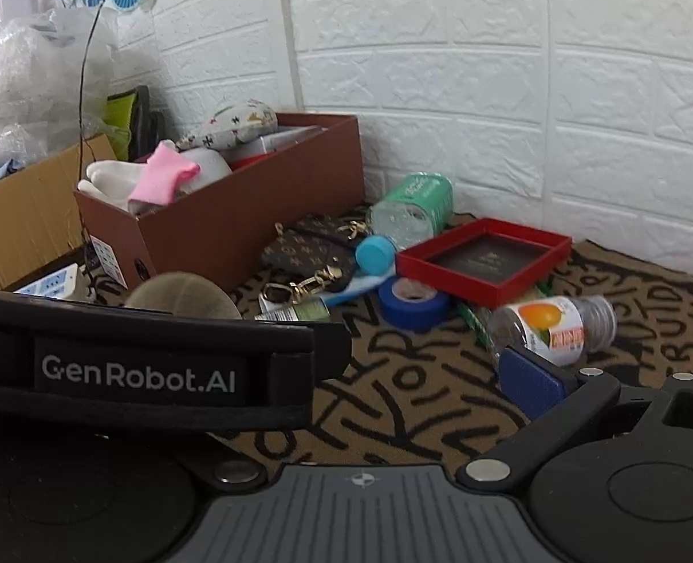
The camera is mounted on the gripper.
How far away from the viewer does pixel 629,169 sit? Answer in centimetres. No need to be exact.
Looks like 33 cm.
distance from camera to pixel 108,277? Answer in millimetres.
Around 435 mm.
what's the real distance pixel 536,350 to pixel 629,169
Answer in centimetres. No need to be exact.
It comes to 23 cm.
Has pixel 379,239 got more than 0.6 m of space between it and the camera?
no
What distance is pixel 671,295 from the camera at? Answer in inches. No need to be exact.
Pixel 671,295 sits about 11 in away.
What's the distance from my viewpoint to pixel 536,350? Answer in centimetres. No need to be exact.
It's about 23 cm away.
